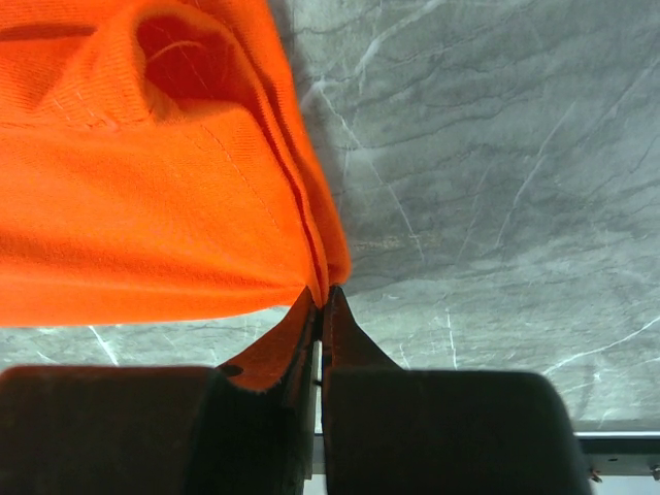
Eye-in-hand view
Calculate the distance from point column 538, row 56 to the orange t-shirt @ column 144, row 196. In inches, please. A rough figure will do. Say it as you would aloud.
Four inches.
